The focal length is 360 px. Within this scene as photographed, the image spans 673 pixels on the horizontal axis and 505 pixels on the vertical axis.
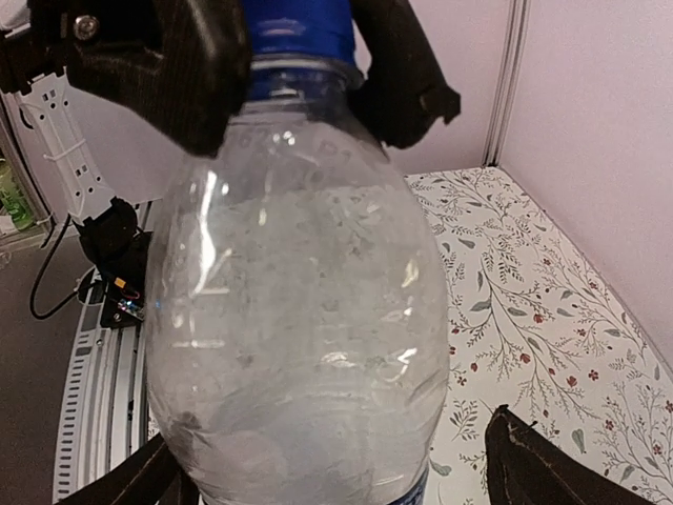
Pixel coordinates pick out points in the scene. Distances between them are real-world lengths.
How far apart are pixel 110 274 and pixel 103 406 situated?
193 mm

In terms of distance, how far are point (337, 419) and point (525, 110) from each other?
77.7 centimetres

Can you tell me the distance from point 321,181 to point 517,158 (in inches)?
31.24

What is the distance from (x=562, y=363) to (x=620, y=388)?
10.2cm

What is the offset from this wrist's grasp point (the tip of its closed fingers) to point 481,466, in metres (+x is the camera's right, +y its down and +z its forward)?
(0.151, 0.178, 0.221)

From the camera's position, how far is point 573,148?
53.7cm

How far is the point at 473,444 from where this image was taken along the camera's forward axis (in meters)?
0.33

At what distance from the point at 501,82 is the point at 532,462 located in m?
0.79

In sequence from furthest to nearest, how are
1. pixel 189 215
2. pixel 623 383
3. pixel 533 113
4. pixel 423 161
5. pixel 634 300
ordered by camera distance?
1. pixel 423 161
2. pixel 533 113
3. pixel 634 300
4. pixel 623 383
5. pixel 189 215

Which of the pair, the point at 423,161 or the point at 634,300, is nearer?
the point at 634,300

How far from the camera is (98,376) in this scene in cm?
38.7

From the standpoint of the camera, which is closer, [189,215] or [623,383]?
[189,215]

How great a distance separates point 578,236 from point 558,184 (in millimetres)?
107

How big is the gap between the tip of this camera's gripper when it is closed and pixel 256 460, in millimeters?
53

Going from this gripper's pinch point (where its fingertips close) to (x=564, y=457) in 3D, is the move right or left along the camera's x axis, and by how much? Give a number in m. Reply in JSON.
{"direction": "right", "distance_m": 0.050}

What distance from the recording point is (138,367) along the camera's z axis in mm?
402

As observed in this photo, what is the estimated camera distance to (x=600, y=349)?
40.2 cm

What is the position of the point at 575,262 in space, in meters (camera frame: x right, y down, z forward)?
(0.410, 0.020, 0.526)

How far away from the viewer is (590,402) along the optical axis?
0.35 m

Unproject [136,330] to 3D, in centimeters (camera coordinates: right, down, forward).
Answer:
(-28.6, 11.3, 44.5)

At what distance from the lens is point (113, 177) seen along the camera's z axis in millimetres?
611

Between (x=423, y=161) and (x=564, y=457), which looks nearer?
(x=564, y=457)

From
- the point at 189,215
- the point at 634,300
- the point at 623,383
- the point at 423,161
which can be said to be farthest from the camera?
the point at 423,161

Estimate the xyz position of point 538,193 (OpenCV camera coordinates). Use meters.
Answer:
(0.417, -0.119, 0.659)

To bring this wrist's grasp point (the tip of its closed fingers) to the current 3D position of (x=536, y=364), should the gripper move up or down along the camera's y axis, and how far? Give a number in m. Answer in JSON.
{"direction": "down", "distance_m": 0.094}

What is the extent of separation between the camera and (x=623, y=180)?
17.42 inches

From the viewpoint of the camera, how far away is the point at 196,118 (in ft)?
0.12
